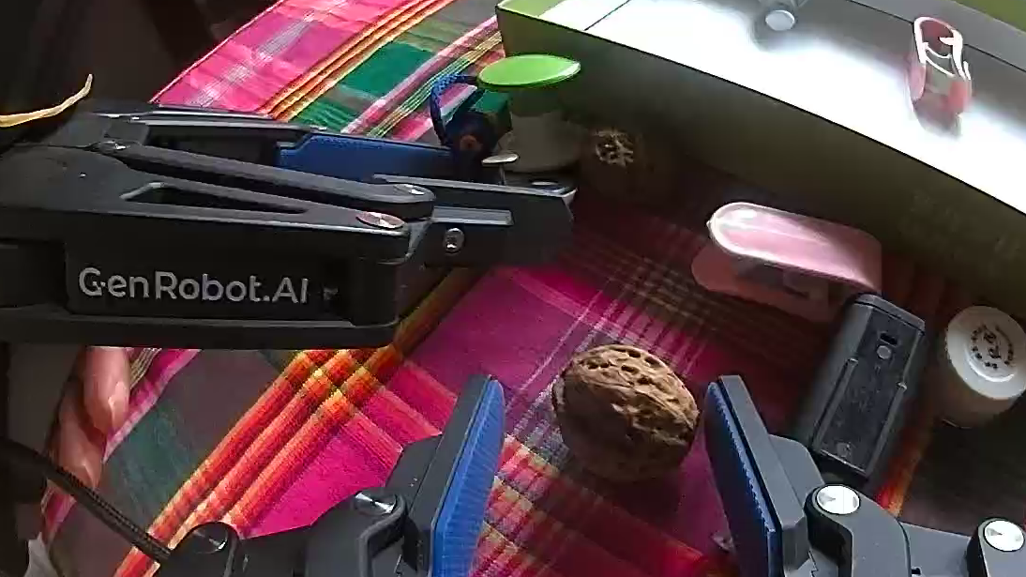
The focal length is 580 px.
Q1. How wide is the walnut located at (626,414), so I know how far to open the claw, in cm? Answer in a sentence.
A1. That'd be about 2.8 cm.

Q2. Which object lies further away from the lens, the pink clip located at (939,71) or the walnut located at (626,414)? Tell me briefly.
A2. Probably the pink clip.

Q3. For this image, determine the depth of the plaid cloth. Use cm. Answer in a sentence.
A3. Its depth is about 13.7 cm.

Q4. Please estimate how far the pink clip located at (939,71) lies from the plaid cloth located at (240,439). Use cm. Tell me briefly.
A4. Close to 26.6 cm.

